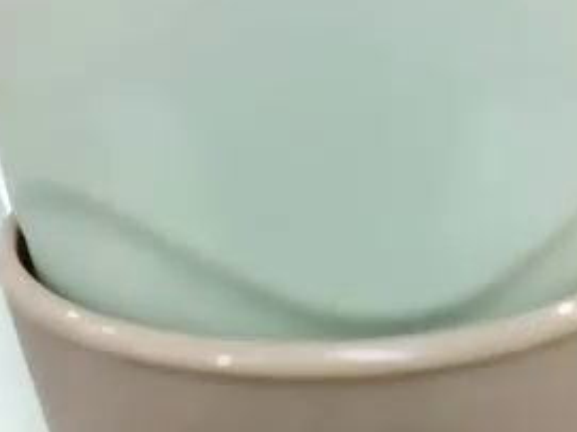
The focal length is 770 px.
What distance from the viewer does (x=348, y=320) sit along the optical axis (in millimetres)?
64

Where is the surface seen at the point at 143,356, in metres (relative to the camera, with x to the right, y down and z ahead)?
(-0.012, 0.012, 0.062)

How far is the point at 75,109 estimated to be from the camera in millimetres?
63

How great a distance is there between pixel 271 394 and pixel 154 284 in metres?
0.01

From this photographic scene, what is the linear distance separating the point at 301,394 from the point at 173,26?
3.0 cm

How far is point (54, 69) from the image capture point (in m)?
0.06

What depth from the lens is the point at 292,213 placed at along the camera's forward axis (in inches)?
2.38

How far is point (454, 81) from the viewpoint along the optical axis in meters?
0.06

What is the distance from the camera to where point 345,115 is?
5.7 cm

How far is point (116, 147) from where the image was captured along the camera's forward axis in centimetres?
6.2

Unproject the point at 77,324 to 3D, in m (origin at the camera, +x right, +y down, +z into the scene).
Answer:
(-0.019, 0.009, 0.065)

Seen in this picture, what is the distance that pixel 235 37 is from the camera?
0.06 m

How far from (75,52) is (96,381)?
0.096 ft

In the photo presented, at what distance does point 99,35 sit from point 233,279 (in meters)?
0.02

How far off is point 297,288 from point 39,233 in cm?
2.8

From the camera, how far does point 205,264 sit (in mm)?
64

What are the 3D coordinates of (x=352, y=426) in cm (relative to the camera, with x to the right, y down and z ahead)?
(0.5, 1.7, 6.0)
